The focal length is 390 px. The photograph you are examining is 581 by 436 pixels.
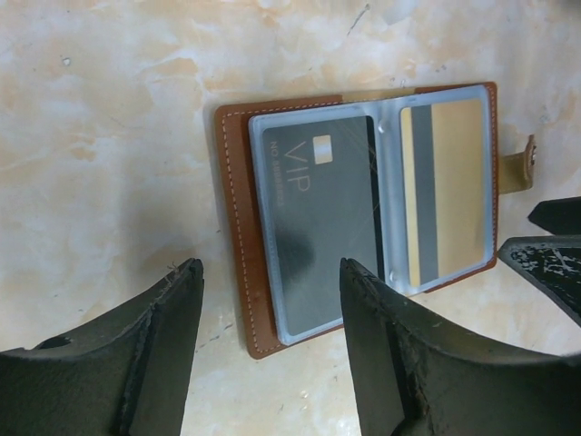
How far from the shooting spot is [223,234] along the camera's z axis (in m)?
0.15

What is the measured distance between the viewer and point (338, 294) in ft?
0.57

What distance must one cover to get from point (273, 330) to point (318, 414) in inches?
2.28

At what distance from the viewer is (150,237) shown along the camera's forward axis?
0.465 ft

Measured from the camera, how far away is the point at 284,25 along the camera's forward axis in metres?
0.16

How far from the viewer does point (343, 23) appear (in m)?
0.17

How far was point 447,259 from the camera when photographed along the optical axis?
203 mm

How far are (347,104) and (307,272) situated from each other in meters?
0.07

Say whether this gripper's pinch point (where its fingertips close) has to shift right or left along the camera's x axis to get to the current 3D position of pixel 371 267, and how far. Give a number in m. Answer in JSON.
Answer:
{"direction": "right", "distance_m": 0.045}

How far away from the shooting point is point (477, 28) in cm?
20.8

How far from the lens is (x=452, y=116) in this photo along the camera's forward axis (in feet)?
0.62

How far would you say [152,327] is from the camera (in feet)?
0.28

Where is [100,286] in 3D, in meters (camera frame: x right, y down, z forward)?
(-0.068, 0.024, 0.136)

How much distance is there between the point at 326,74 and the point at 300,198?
5.6 cm

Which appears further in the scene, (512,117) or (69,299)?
(512,117)

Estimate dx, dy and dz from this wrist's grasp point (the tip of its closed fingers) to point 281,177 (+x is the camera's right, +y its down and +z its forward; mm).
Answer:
(5, -35, 3)

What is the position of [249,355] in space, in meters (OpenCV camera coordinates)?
(-0.018, 0.059, 0.169)

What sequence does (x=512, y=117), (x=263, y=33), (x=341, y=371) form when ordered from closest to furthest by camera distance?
(x=263, y=33), (x=341, y=371), (x=512, y=117)

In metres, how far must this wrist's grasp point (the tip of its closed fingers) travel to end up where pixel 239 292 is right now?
0.02

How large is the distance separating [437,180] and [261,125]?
0.309ft

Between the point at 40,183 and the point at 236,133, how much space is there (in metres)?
0.07

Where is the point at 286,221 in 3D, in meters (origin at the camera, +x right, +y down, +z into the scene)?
(-0.002, 0.001, 0.155)

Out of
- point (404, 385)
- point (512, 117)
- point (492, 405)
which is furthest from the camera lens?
point (512, 117)

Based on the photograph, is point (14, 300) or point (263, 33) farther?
point (263, 33)

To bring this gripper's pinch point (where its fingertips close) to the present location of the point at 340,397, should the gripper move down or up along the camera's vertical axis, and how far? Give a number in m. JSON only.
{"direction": "down", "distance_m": 0.070}
